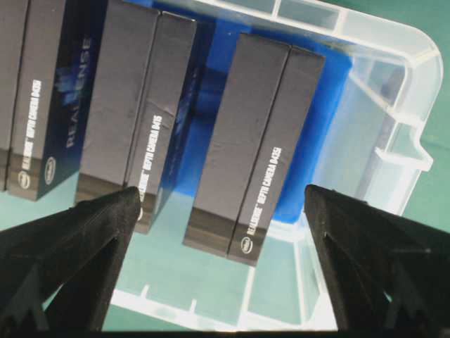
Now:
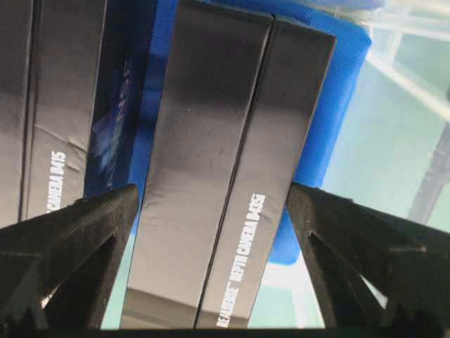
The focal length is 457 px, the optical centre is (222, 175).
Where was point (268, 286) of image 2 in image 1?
[277, 235]
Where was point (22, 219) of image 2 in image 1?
[131, 156]
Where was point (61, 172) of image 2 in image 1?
[158, 128]
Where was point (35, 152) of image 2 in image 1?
[144, 115]
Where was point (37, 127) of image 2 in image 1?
[147, 100]
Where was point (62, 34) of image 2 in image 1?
[168, 48]
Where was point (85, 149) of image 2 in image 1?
[173, 115]
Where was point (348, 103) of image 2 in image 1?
[337, 104]
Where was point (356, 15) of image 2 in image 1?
[345, 48]
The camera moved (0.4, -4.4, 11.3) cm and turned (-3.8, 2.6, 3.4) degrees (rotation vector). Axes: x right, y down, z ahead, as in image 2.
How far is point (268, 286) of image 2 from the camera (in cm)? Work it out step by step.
In image 1: (277, 235)
Lens distortion: small
With the camera's turn undone = (277, 235) rotated by (3.8, -2.6, -3.4) degrees = (258, 201)
Parallax in y = 201 - 286 = -85 px
Pixels from centre = 201 - 175 = 26 px
Depth = (focal length × move down - pixels from centre × move ahead) / parallax = (457 × (-4.4) - 26 × 11.3) / (-85) = (-2010.8 - 293.8) / (-85) = -2304.6 / (-85) = 27.1 cm
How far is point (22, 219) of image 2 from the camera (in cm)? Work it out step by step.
In image 1: (131, 156)
Lens distortion: small
With the camera's turn undone = (131, 156) rotated by (3.8, -2.6, -3.4) degrees = (107, 131)
Parallax in y = 131 - 219 = -88 px
Pixels from centre = 131 - 175 = -44 px
Depth = (focal length × move down - pixels from centre × move ahead) / parallax = (457 × (-4.4) - (-44) × 11.3) / (-88) = (-2010.8 - (-497.2)) / (-88) = -1513.6 / (-88) = 17.2 cm
